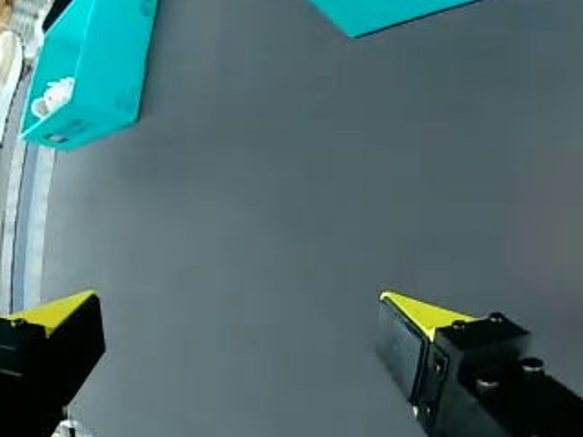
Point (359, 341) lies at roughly 0.355 meters from the camera.
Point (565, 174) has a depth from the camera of 0.255 meters.
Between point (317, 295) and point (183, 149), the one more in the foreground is point (317, 295).
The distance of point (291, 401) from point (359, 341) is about 0.109 meters.
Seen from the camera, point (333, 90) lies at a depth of 0.397 meters.
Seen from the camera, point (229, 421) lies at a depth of 0.438 meters.
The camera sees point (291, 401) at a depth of 0.390 meters.
